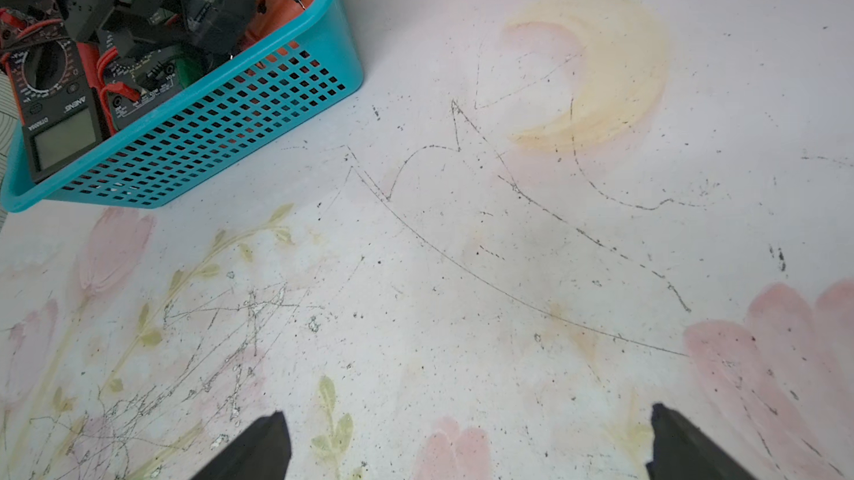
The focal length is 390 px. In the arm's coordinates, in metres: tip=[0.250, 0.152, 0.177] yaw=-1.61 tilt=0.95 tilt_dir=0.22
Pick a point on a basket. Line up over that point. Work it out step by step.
Basket: at (299, 70)
Where the gripper would land: (553, 422)
Offset right in the picture ≈ -0.181 m
Offset up in the picture ≈ 0.247 m
Picture right, in the arm's axes = (cos(yaw), sin(yaw)) = (cos(-1.61), sin(-1.61)) = (-0.039, -0.999)
Picture up, in the arm's axes = (-sin(yaw), cos(yaw)) = (0.999, -0.039)
Move = offset right · picture right + offset up · picture up = -0.181 · (-0.039, -0.999) + 0.247 · (0.999, -0.039) = (0.254, 0.171) m
Goal = tip + move = (0.250, 0.152) + (0.254, 0.171) = (0.504, 0.323) m
Distance to move = √(0.254² + 0.171²) = 0.306 m
Lined up to begin with (within 0.02 m)? 0.306 ≥ 0.02, so no
